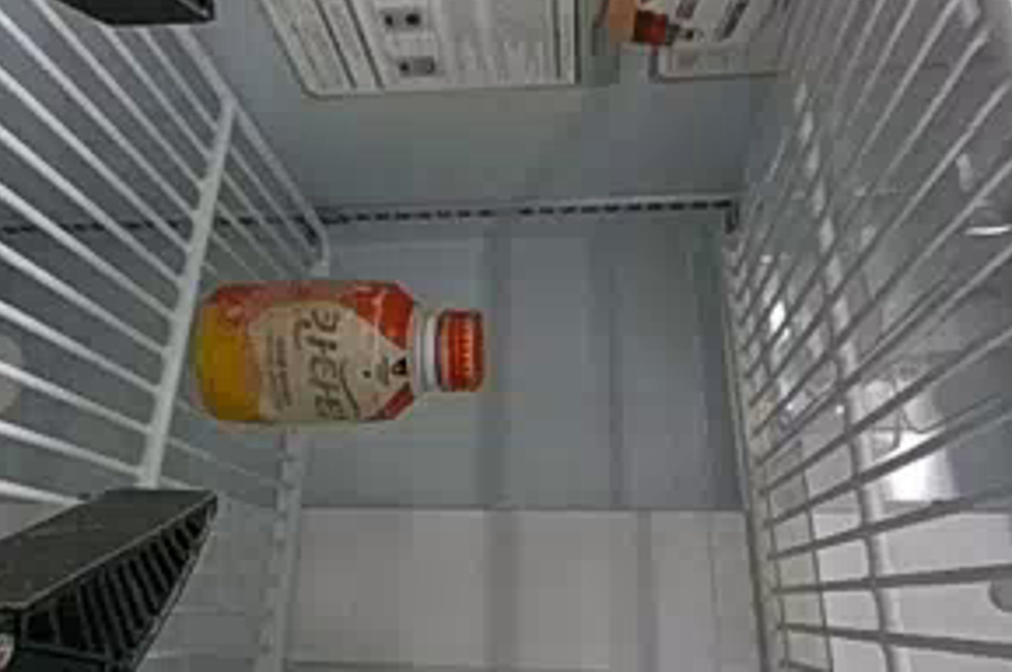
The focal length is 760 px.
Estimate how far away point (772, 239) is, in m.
0.398
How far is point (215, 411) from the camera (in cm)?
35.0
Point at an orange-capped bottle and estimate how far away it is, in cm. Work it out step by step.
Pixel: (320, 355)
Edge pixels: (190, 353), (481, 353)
Apparent span = 481 - 190 = 291 px
Physical span ≈ 13.1 cm
Distance = focal length · physical span / apparent span = 760 · 13.1 / 291 = 34.2 cm
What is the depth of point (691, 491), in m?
0.455
